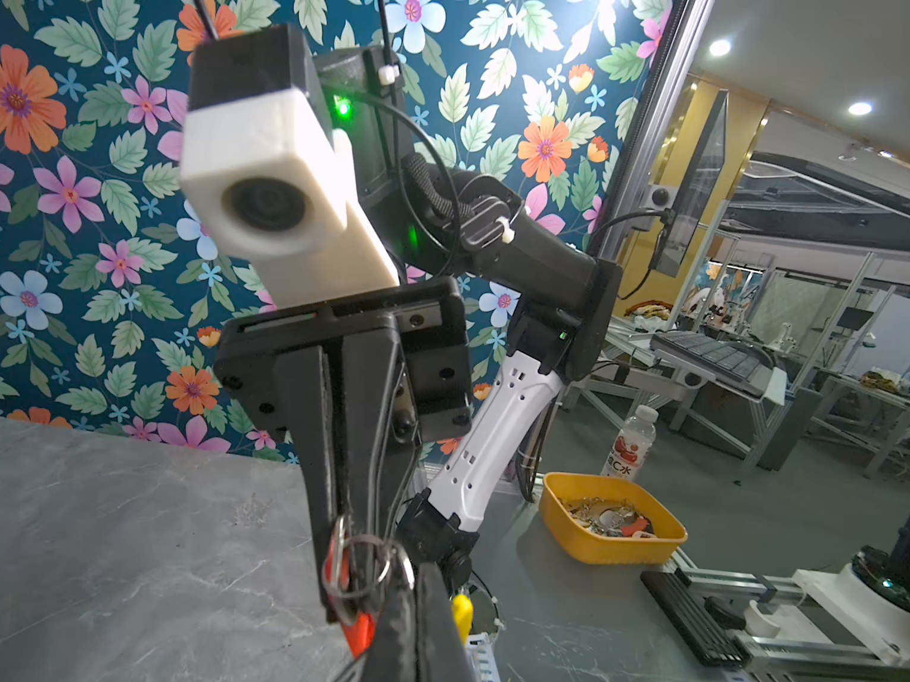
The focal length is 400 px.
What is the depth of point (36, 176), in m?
0.584
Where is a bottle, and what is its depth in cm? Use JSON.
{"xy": [635, 438], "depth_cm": 85.4}
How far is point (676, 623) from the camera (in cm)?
59.5
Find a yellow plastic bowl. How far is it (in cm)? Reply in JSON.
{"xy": [580, 544], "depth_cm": 65.6}
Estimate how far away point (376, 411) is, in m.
0.140
